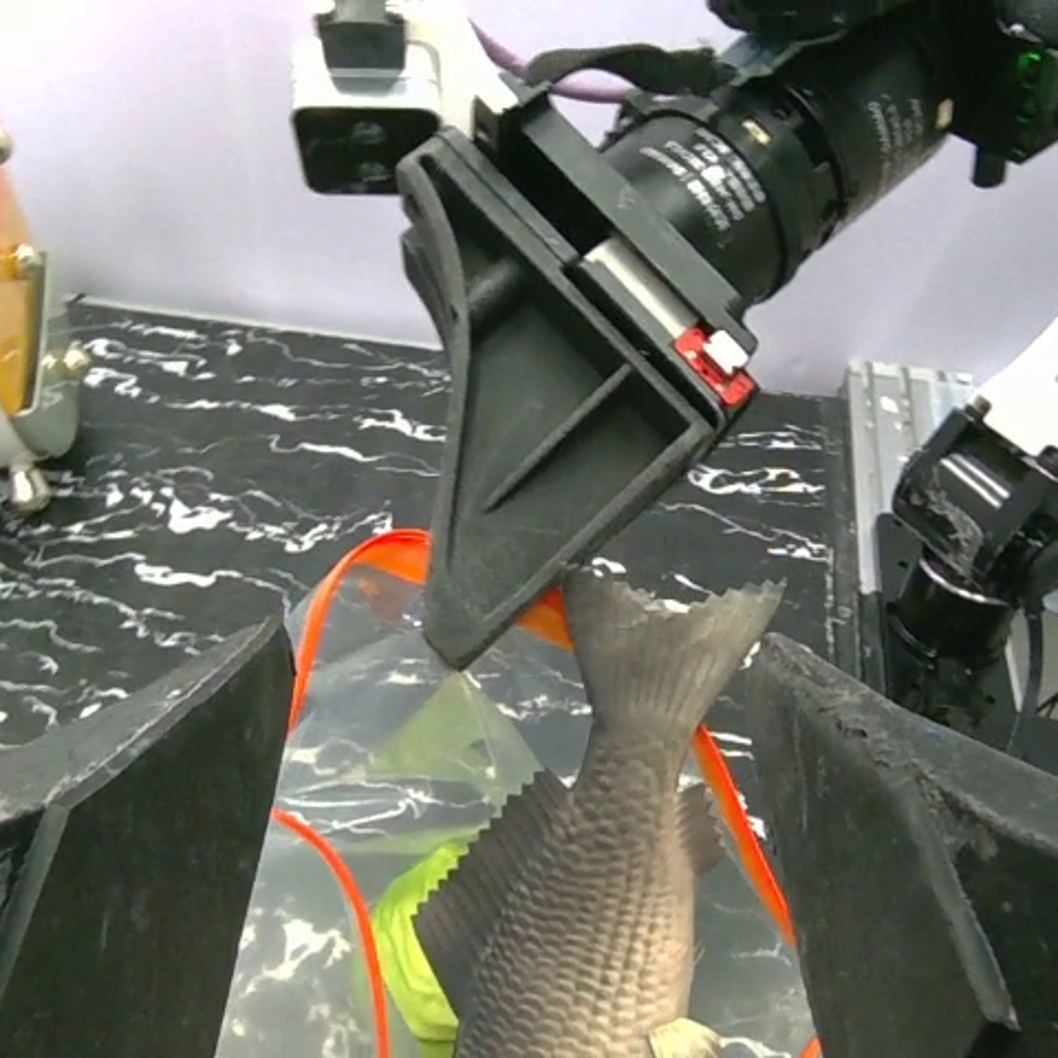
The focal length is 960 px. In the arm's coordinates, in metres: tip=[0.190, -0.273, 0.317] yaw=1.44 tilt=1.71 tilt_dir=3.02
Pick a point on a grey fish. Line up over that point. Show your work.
Grey fish: at (554, 924)
Going straight down, the gripper lands at: (491, 997)
Error right in the image ≈ 0.015 m
Error up in the image ≈ 0.011 m
Image right, in the arm's axes = (cos(yaw), sin(yaw)) = (cos(1.44), sin(1.44)) = (0.130, 0.991)
Image up, in the arm's axes = (-sin(yaw), cos(yaw)) = (-0.991, 0.130)
Move = error right × image right + error up × image up = 0.015 × (0.130, 0.991) + 0.011 × (-0.991, 0.130) = (-0.009, 0.016) m
Goal = tip + move = (0.190, -0.273) + (-0.009, 0.016) = (0.181, -0.257) m
Length of the move = √((-0.009)² + 0.016²) = 0.018 m
Lined up before the move (within 0.02 m)? 0.018 < 0.02, so yes
